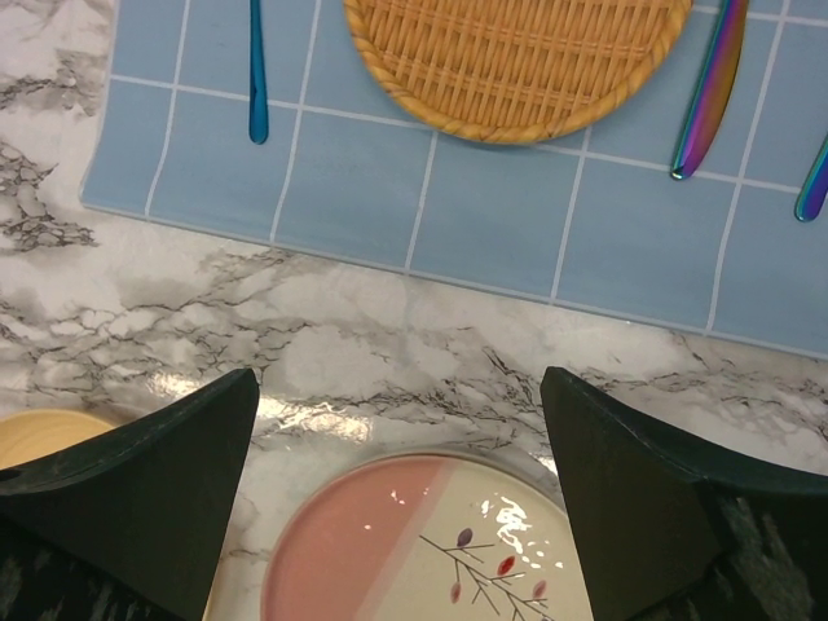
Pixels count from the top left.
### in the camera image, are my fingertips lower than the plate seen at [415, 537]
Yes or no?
no

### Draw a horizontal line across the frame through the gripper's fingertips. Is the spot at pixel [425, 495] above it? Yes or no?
no

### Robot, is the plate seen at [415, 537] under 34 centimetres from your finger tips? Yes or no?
yes

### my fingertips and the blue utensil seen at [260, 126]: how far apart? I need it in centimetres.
21.9

